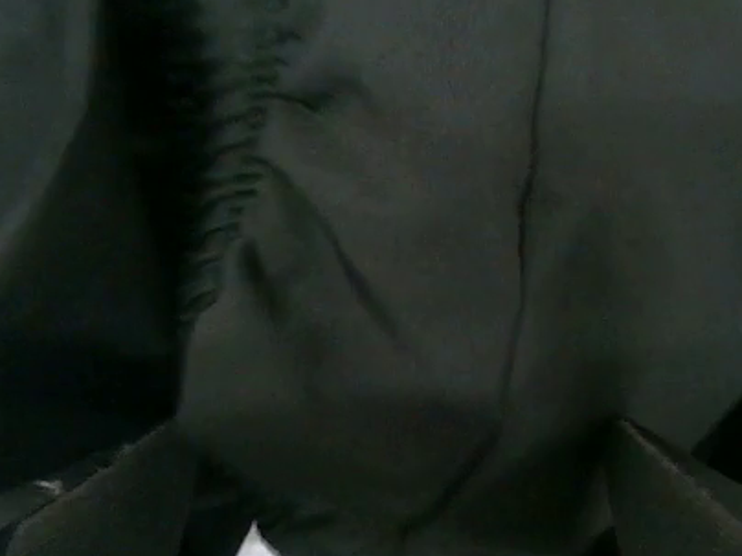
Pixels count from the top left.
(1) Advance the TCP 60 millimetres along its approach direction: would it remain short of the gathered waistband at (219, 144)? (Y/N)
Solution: N
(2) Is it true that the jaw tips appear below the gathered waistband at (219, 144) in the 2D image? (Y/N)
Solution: Y
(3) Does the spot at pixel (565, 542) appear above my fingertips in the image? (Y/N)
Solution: N
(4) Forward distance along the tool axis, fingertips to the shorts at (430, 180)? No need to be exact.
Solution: Around 19 millimetres
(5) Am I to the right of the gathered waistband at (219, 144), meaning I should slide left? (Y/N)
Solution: Y
